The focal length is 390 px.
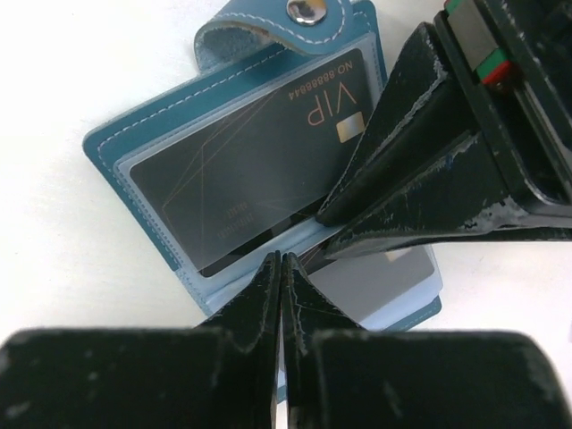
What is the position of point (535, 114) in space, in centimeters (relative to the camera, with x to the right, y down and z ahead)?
(5.1, -2.1, 7.9)

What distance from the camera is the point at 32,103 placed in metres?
0.108

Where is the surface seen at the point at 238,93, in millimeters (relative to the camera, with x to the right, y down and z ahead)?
(-16, -39, 125)

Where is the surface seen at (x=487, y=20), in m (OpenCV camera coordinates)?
(0.046, -0.045, 0.088)

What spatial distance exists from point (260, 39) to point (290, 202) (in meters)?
0.057

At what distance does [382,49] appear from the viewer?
14.2 centimetres

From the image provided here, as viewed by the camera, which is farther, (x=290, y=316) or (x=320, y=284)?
(x=320, y=284)

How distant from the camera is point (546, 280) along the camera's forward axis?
24.9cm

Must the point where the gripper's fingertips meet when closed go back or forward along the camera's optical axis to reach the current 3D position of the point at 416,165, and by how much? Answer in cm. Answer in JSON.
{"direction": "back", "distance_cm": 2.6}

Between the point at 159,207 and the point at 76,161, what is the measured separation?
2.9cm

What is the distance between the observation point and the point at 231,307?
9.0 centimetres

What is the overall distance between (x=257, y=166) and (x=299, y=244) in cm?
3.6

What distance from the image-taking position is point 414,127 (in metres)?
0.109

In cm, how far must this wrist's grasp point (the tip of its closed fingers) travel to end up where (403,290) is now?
6.3

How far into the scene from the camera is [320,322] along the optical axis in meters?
0.082

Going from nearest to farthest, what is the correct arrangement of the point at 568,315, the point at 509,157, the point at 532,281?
the point at 509,157, the point at 532,281, the point at 568,315

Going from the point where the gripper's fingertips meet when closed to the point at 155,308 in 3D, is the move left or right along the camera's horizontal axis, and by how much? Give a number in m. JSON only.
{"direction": "left", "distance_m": 0.049}

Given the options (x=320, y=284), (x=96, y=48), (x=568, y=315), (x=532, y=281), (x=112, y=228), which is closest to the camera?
(x=96, y=48)

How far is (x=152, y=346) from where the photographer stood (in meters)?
0.033

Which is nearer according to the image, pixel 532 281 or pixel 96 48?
pixel 96 48

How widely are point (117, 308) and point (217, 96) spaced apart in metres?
0.087

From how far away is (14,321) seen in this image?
132 millimetres

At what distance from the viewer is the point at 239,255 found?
0.147 meters

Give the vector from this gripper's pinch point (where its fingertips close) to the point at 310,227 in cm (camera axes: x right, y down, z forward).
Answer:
(1.2, -1.2, 0.4)

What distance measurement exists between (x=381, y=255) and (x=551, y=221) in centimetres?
8.2

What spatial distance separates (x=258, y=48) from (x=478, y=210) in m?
0.082

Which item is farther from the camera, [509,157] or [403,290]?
[403,290]
